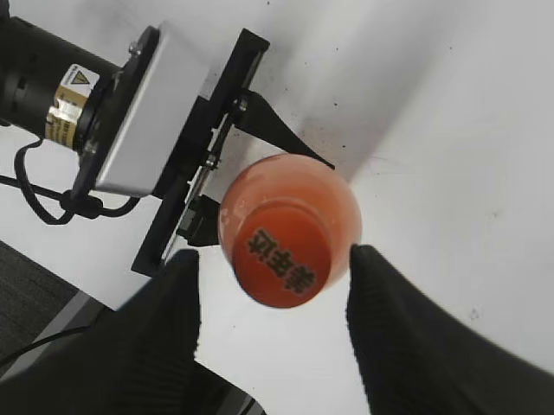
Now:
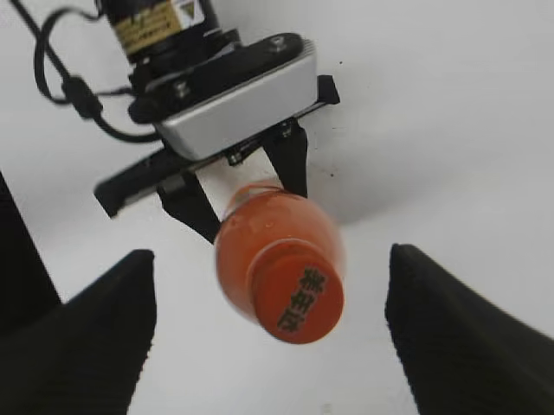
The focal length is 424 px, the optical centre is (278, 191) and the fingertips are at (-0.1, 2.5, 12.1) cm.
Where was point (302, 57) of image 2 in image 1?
[161, 40]
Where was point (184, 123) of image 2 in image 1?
[108, 173]
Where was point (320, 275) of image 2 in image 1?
[288, 223]
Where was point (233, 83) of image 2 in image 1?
[126, 110]
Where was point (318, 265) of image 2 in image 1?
[288, 214]
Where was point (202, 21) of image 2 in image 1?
[98, 78]
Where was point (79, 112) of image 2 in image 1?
[85, 216]
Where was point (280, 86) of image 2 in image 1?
[163, 77]
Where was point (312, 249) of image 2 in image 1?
[283, 201]
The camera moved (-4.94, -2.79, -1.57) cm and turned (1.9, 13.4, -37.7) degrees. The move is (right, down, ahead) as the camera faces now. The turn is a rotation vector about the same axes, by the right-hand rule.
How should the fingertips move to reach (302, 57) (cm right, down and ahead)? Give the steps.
Same point in image 1: (161, 40)
Lens distortion: small
With the camera's turn undone = (161, 40) rotated by (-1.9, -13.4, 37.7) degrees = (179, -28)
Parallax in x = 179 - 302 = -123 px
Pixels from centre = 179 - 278 = -99 px
Depth = (focal length * move right - pixels from centre * move ahead) / parallax = (424 * (-4.94) - (-99) * (-1.57)) / (-123) = (-2094.56 - 155.43) / (-123) = -2249.99 / (-123) = 18.3 cm
Right of the camera = (x - centre x) * depth / focal length = (302 - 278) * 18.3 / 424 = 1.0 cm
Down from the camera = (y - centre y) * depth / focal length = (57 - 191) * 18.3 / 424 = -5.8 cm
From the fingertips = (right, down, depth) - fingertips = (1.0, -5.8, 18.3) - (-0.1, 2.5, 12.1) = (1.1, -8.3, 6.2) cm
If I closed now, would that point be between the fingertips? no
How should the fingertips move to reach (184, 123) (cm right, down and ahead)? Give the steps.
Same point in image 1: (108, 173)
Lens distortion: small
With the camera's turn undone = (108, 173) rotated by (-1.9, -13.4, 37.7) degrees = (38, 39)
Parallax in x = 38 - 184 = -146 px
Pixels from centre = 38 - 278 = -240 px
Depth = (focal length * move right - pixels from centre * move ahead) / parallax = (424 * (-4.94) - (-240) * (-1.57)) / (-146) = (-2094.56 - 376.8) / (-146) = -2471.36 / (-146) = 16.9 cm
Right of the camera = (x - centre x) * depth / focal length = (184 - 278) * 16.9 / 424 = -3.7 cm
Down from the camera = (y - centre y) * depth / focal length = (123 - 191) * 16.9 / 424 = -2.7 cm
From the fingertips = (right, down, depth) - fingertips = (-3.7, -2.7, 16.9) - (-0.1, 2.5, 12.1) = (-3.6, -5.2, 4.8) cm
If I closed now, would that point be between the fingertips? no
